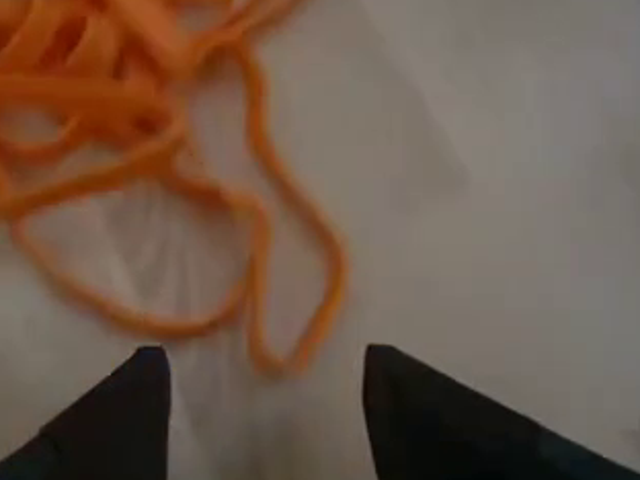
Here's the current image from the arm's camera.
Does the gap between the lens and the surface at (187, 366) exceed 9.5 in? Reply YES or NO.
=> NO
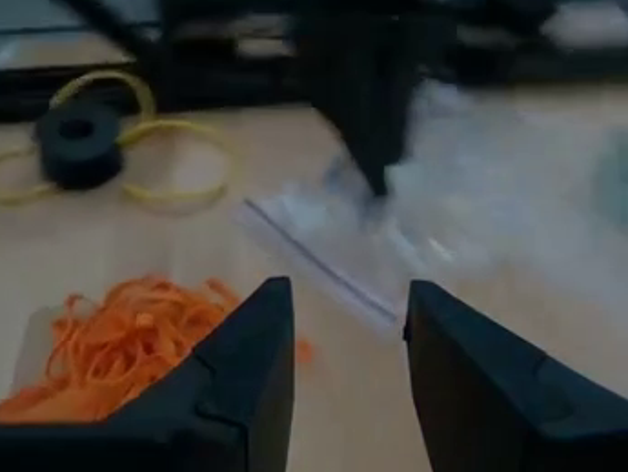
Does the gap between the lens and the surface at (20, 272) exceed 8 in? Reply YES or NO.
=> YES
